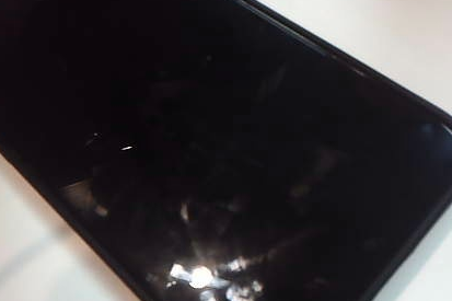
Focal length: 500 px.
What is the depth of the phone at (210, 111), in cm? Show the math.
Physical span ≈ 8.2 cm
Endpoints: (82, 237), (298, 27)
Span in pixels = sqrt((298 - 82)^2 + (237 - 27)^2) = 301 px
Depth = focal length * physical span / span in pixels = 500 * 8.2 / 301 = 13.6 cm
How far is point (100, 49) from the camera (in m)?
0.154
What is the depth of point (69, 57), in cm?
15.6
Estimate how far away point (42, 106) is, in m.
0.151
